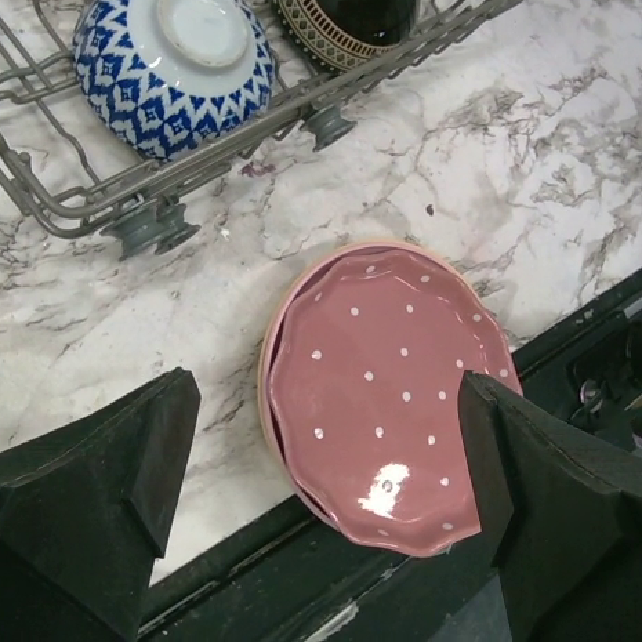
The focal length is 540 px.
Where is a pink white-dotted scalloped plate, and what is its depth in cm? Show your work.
Location: (381, 338)
Opposite edges: (348, 537), (429, 261)
Span in pixels = sqrt((429 - 348)^2 + (537 - 261)^2) = 288 px
Actual span ≈ 19.3 cm
Distance from the camera = focal length * actual span / span in pixels = 540 * 19.3 / 288 = 36.2 cm
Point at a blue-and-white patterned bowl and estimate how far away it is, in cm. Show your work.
Location: (173, 55)
Opposite edges: (87, 97), (253, 14)
Span in pixels = sqrt((253 - 87)^2 + (97 - 14)^2) = 186 px
Actual span ≈ 10.5 cm
Distance from the camera = focal length * actual span / span in pixels = 540 * 10.5 / 186 = 30.5 cm
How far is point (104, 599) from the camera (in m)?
0.093
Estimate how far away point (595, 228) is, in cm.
54.2
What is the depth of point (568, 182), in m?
0.527
